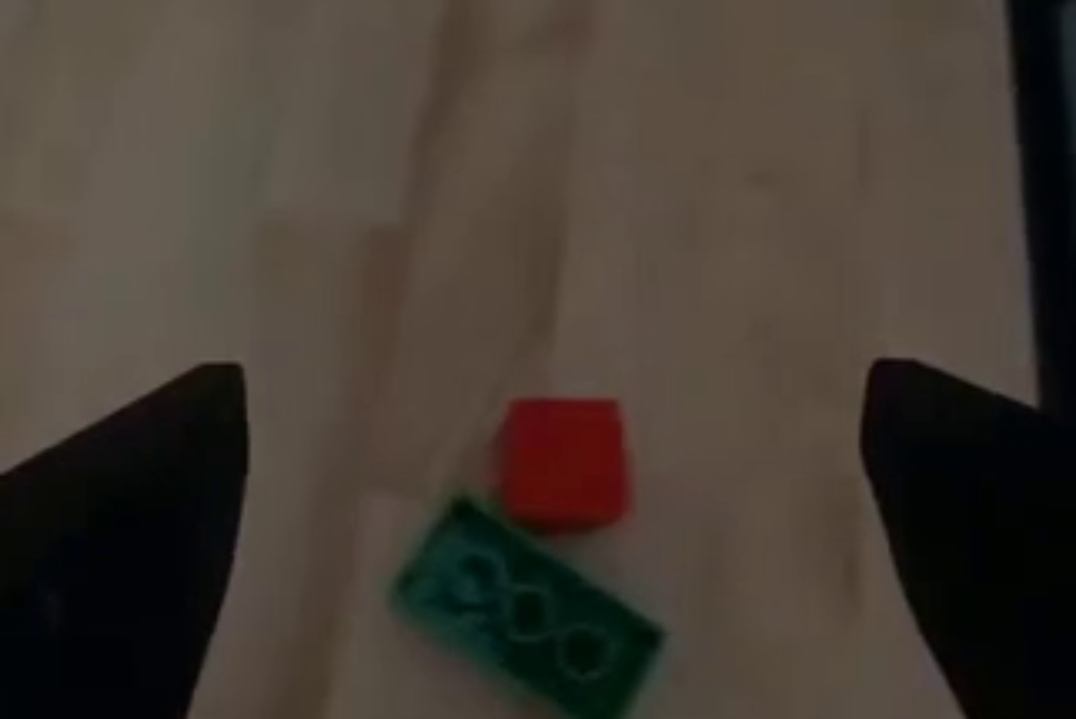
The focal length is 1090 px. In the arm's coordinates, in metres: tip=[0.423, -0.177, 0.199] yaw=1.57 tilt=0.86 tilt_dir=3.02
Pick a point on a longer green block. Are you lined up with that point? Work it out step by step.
Longer green block: at (526, 613)
Spot straight below the gripper: (407, 661)
Gap right in the picture ≈ 0.027 m
Gap up in the picture ≈ 0.009 m
Picture right, in the arm's axes = (cos(yaw), sin(yaw)) = (cos(1.57), sin(1.57)) = (0.001, 1.000)
Picture up, in the arm's axes = (-sin(yaw), cos(yaw)) = (-1.000, 0.001)
Move = gap right * picture right + gap up * picture up = 0.027 * (0.001, 1.000) + 0.009 * (-1.000, 0.001) = (-0.009, 0.027) m
Target = tip + move = (0.423, -0.177) + (-0.009, 0.027) = (0.414, -0.150) m
Distance to move = sqrt((-0.009)^2 + 0.027^2) = 0.028 m
Lined up (within 0.02 m)? 0.028 >= 0.02, so no
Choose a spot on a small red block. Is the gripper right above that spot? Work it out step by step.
Small red block: at (563, 466)
Spot straight below the gripper: (407, 661)
Gap right in the picture ≈ 0.035 m
Gap up in the picture ≈ 0.043 m
Picture right, in the arm's axes = (cos(yaw), sin(yaw)) = (cos(1.57), sin(1.57)) = (0.001, 1.000)
Picture up, in the arm's axes = (-sin(yaw), cos(yaw)) = (-1.000, 0.001)
Move = gap right * picture right + gap up * picture up = 0.035 * (0.001, 1.000) + 0.043 * (-1.000, 0.001) = (-0.043, 0.035) m
Target = tip + move = (0.423, -0.177) + (-0.043, 0.035) = (0.380, -0.142) m
Distance to move = sqrt((-0.043)^2 + 0.035^2) = 0.055 m
Lined up (within 0.02 m)? 0.055 >= 0.02, so no
